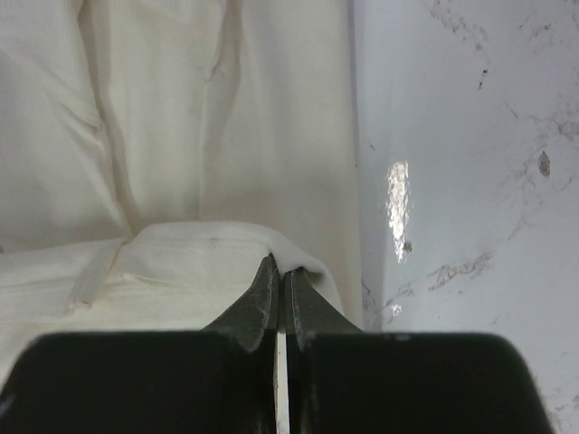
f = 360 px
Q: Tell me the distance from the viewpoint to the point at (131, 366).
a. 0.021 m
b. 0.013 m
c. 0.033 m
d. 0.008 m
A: c
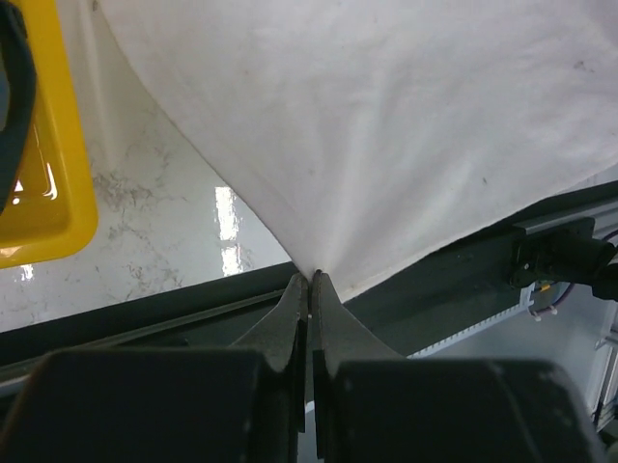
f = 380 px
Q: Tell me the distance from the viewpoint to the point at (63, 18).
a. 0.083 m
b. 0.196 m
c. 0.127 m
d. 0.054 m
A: b
